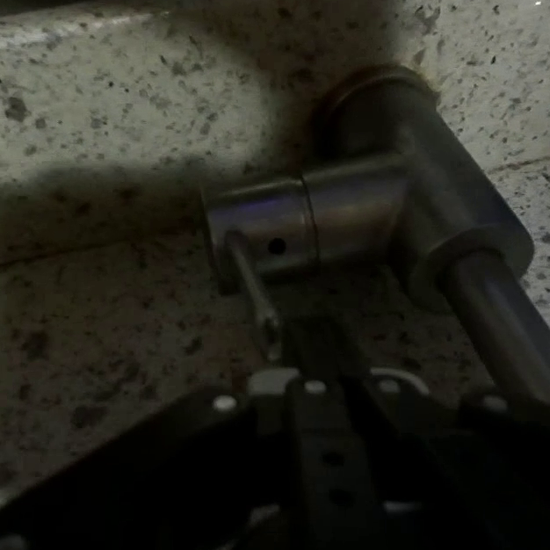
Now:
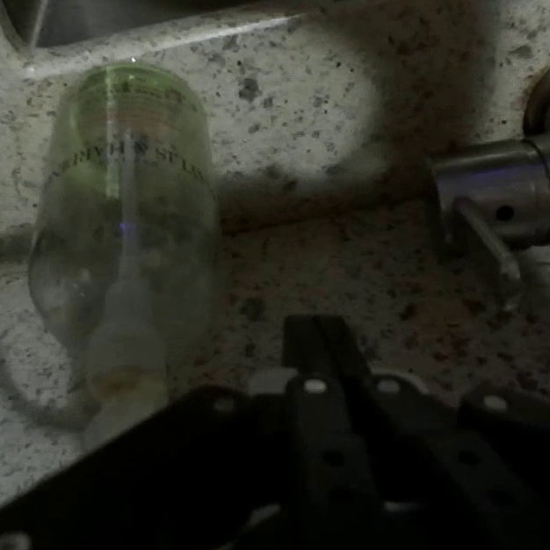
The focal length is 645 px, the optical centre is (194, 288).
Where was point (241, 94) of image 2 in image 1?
[8, 114]
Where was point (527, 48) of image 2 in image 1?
[307, 72]
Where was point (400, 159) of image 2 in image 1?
[195, 182]
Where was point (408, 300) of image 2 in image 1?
[195, 333]
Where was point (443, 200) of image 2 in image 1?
[214, 234]
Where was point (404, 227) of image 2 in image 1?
[204, 252]
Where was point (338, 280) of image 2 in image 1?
[130, 311]
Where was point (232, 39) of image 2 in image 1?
out of view
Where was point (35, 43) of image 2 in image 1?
out of view
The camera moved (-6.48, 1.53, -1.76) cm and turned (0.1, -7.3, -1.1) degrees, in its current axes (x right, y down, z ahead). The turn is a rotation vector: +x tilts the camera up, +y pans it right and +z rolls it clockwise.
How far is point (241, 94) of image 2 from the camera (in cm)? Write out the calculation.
Match in image 1: (8, 114)
Lens distortion: small
With the camera's turn undone = (8, 114) rotated by (-0.1, 7.3, 1.1) degrees = (98, 117)
Disparity in x = 98 - 241 = -143 px
Pixels from centre = 98 - 194 = -96 px
Depth = (focal length * move right - pixels from centre * move ahead) / disparity = (645 * (-6.48) - (-96) * (-1.76)) / (-143) = (-4179.6 - 168.96) / (-143) = -4348.56 / (-143) = 30.4 cm
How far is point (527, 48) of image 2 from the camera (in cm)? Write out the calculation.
Match in image 1: (307, 72)
Lens distortion: small
With the camera's turn undone = (307, 72) rotated by (-0.1, 7.3, 1.1) degrees = (398, 70)
Disparity in x = 398 - 527 = -129 px
Pixels from centre = 398 - 194 = 204 px
Depth = (focal length * move right - pixels from centre * move ahead) / disparity = (645 * (-6.48) - 204 * (-1.76)) / (-129) = (-4179.6 - (-359.04)) / (-129) = -3820.56 / (-129) = 29.6 cm
